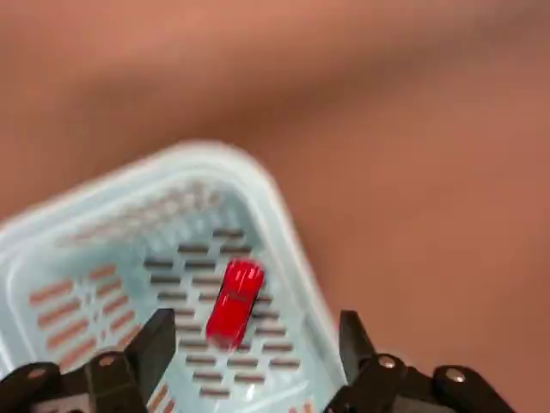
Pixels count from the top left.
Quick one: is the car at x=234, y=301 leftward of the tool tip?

yes

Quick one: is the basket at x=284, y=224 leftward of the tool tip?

no

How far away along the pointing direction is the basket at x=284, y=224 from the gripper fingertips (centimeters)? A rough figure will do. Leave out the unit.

8

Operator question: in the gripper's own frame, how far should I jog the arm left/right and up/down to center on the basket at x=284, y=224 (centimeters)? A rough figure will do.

1 to the right, 3 up

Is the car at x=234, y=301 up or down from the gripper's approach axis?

down

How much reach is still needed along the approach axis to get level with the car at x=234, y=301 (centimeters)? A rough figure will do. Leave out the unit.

20

